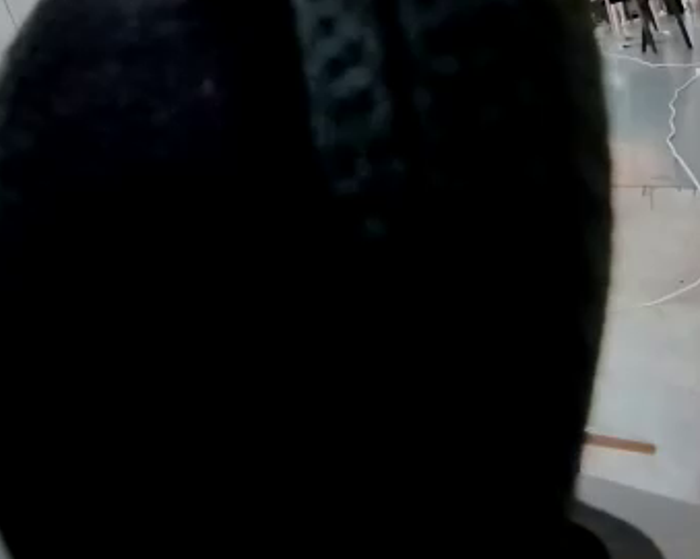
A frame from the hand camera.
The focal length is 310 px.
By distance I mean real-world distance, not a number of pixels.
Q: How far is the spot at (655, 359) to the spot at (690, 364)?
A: ~87 mm
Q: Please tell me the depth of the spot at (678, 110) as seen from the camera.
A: ~670 mm
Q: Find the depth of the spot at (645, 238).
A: ~586 mm
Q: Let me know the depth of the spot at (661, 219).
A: ~527 mm
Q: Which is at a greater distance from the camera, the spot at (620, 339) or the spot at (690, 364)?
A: the spot at (620, 339)
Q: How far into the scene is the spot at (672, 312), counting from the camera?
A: ~534 mm
